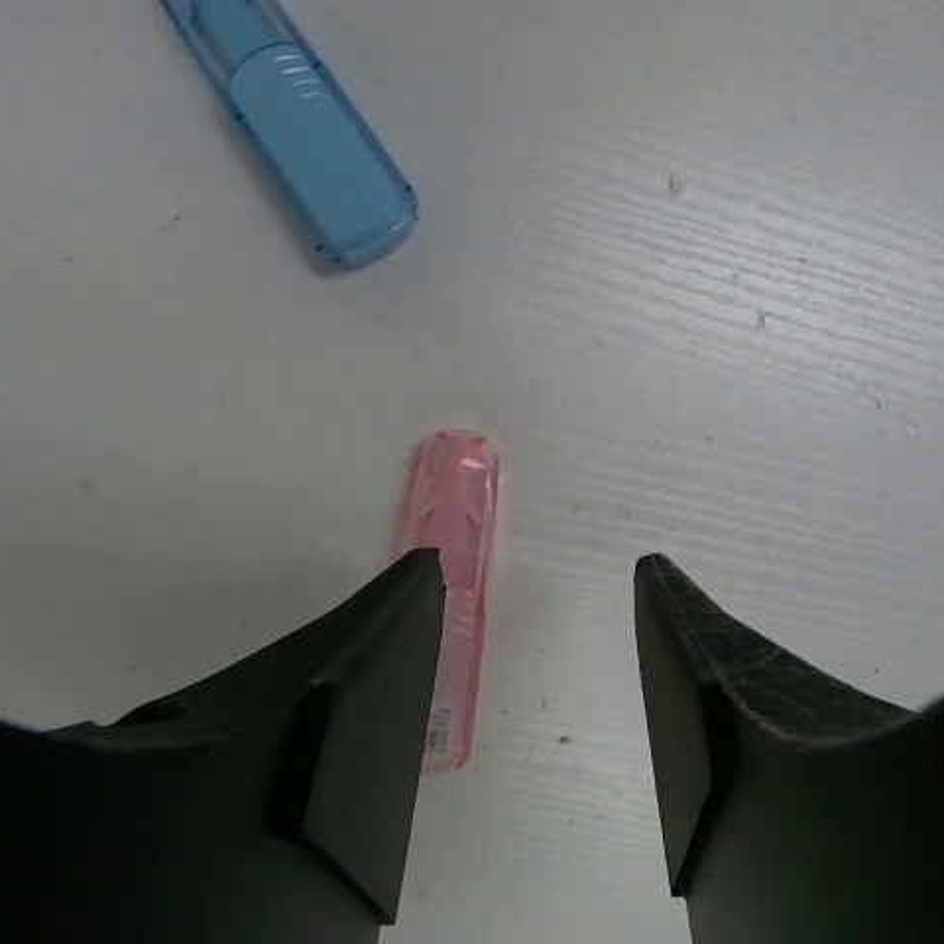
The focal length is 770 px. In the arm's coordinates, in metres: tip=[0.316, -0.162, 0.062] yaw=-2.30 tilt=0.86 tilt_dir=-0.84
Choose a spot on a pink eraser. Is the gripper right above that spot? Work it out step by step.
Pink eraser: at (453, 490)
Where the gripper would land: (519, 538)
Error right in the image ≈ -0.017 m
Error up in the image ≈ 0.013 m
Image right, in the arm's axes = (cos(yaw), sin(yaw)) = (cos(-2.30), sin(-2.30)) = (-0.666, -0.746)
Image up, in the arm's axes = (-sin(yaw), cos(yaw)) = (0.746, -0.666)
Move = error right · image right + error up · image up = -0.017 · (-0.666, -0.746) + 0.013 · (0.746, -0.666) = (0.021, 0.004) m
Goal = tip + move = (0.316, -0.162) + (0.021, 0.004) = (0.337, -0.158) m
Length of the move = √(0.021² + 0.004²) = 0.021 m
Lined up (within 0.02 m)? 0.021 ≥ 0.02, so no
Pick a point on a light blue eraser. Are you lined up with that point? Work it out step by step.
Light blue eraser: at (331, 166)
Where the gripper would land: (519, 538)
Error right in the image ≈ -0.044 m
Error up in the image ≈ 0.088 m
Image right, in the arm's axes = (cos(yaw), sin(yaw)) = (cos(-2.30), sin(-2.30)) = (-0.666, -0.746)
Image up, in the arm's axes = (-sin(yaw), cos(yaw)) = (0.746, -0.666)
Move = error right · image right + error up · image up = -0.044 · (-0.666, -0.746) + 0.088 · (0.746, -0.666) = (0.095, -0.026) m
Goal = tip + move = (0.316, -0.162) + (0.095, -0.026) = (0.411, -0.188) m
Length of the move = √(0.095² + (-0.026)²) = 0.098 m
Lined up (within 0.02 m)? 0.098 ≥ 0.02, so no
